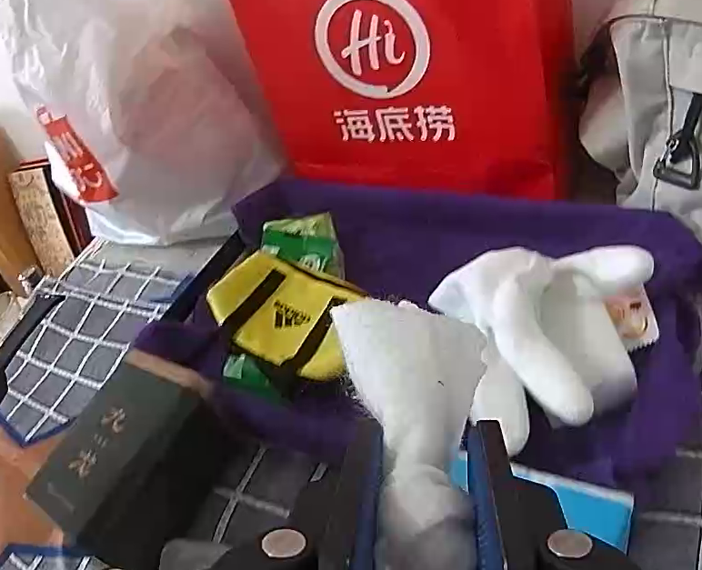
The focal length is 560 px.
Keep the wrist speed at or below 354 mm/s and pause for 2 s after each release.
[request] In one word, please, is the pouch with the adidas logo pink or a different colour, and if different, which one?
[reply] Yellow
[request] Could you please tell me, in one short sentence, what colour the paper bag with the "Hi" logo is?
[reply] The bag with the "Hi" logo is red.
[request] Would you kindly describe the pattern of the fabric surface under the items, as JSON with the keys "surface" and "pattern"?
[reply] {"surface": "grey fabric", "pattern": "white grid lines"}
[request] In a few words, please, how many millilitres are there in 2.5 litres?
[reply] 2,500 millilitres
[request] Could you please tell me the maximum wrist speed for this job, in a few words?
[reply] 354 mm/s
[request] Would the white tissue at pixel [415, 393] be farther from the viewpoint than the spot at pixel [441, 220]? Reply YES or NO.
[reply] NO.
